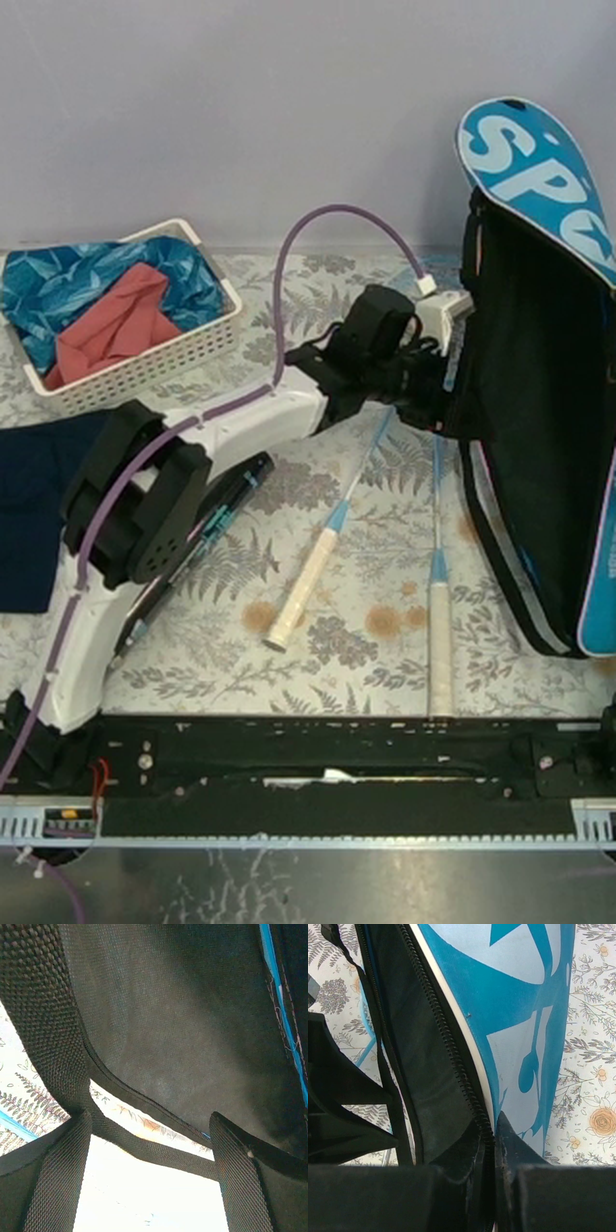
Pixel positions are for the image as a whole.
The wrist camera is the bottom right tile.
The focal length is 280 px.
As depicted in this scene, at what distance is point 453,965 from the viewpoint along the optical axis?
0.318ft

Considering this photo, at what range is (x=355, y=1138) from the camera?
0.26 m

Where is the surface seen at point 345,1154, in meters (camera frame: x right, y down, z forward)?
(-0.106, 0.070, 0.265)

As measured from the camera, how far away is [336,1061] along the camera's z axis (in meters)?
0.29

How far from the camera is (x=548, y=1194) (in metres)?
0.03

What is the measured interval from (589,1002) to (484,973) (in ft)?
1.20

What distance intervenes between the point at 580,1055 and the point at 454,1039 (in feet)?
1.14

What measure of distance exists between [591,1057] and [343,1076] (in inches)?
13.01

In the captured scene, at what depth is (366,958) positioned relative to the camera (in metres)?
0.22

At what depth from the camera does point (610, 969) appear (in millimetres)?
415

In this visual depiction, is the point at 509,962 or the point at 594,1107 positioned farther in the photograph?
the point at 594,1107

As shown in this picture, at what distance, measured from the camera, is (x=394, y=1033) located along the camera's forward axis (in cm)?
26.6

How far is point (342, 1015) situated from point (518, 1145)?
1.458ft

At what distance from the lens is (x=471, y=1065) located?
0.10 meters

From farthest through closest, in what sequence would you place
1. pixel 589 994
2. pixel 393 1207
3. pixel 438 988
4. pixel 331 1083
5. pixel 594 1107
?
pixel 589 994, pixel 594 1107, pixel 331 1083, pixel 438 988, pixel 393 1207

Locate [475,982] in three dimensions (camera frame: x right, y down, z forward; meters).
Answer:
(0.005, -0.035, 0.103)

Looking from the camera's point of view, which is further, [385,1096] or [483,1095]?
[385,1096]
